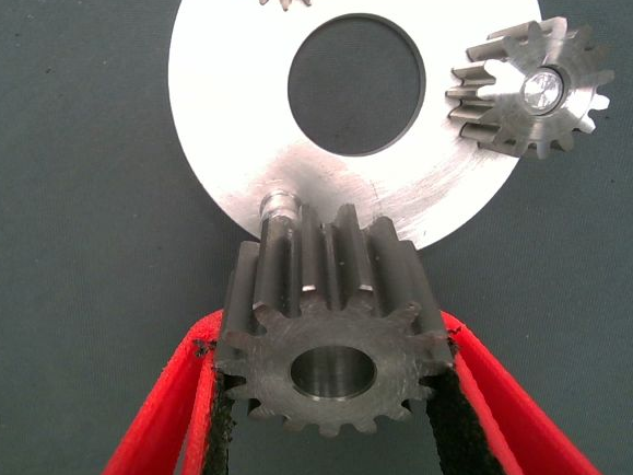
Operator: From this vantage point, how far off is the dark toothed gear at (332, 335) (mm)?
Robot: around 70 millimeters
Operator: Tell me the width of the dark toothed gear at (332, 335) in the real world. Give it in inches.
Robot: around 1.6 inches
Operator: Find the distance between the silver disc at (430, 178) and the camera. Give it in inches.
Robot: around 6.4 inches
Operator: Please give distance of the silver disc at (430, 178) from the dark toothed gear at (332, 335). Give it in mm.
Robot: around 109 millimeters
